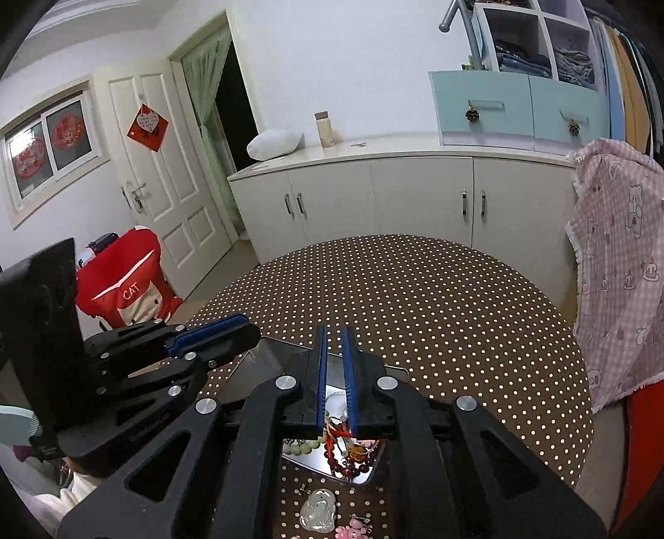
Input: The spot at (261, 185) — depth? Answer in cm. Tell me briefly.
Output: I'd say 114.0 cm.
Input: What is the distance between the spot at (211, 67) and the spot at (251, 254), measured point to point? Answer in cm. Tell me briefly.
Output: approx 167.2 cm
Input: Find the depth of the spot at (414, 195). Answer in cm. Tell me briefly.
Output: About 87.0 cm from the camera.
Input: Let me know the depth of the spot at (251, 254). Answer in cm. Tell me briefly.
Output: Its depth is about 213.3 cm.
